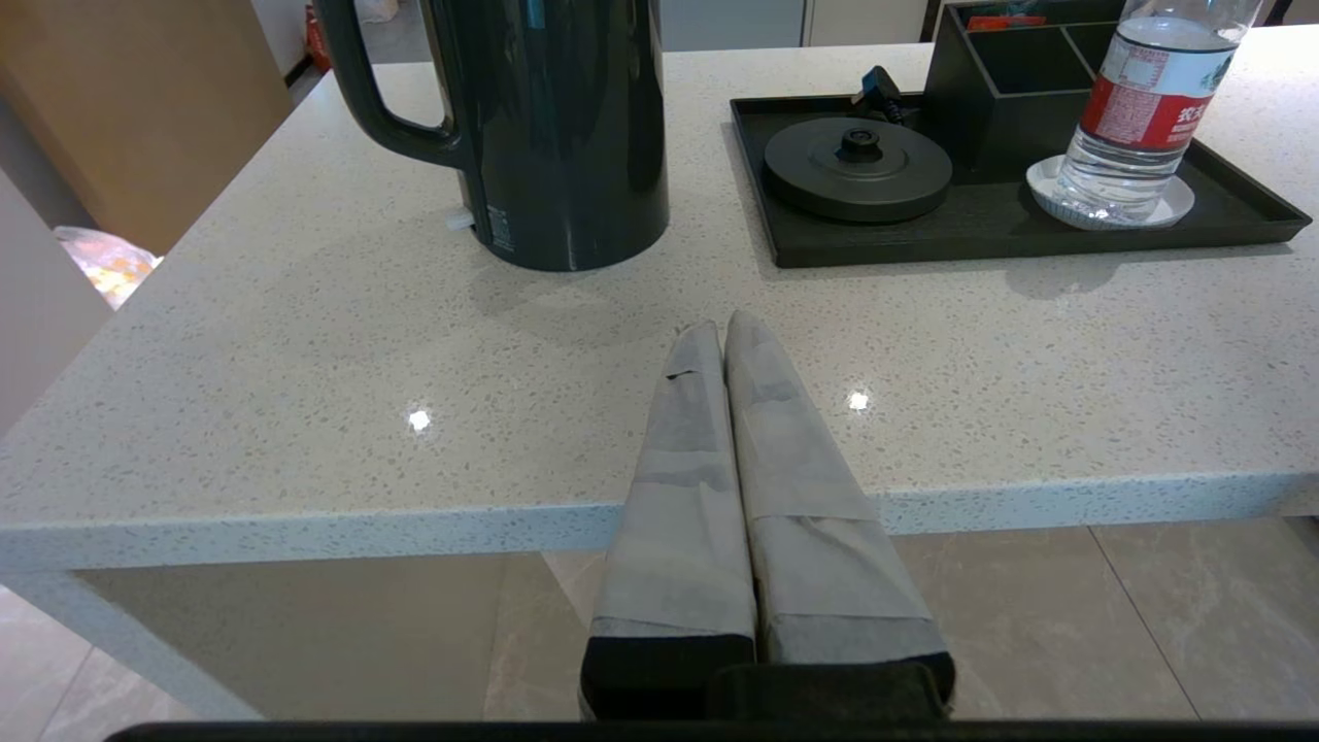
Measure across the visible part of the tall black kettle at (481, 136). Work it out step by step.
Real size: about 17.8 cm
Edges: (368, 136), (665, 136)
Size in the image = 665 - 368 = 297 px
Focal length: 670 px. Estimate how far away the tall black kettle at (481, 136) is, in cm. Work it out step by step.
Depth = focal length * real size / size in the image = 670 * 17.8 / 297 = 40.2 cm
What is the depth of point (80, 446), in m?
0.356
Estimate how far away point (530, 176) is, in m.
0.408
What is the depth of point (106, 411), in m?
0.375
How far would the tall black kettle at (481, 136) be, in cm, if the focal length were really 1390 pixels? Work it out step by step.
Depth = focal length * real size / size in the image = 1390 * 17.8 / 297 = 83.3 cm
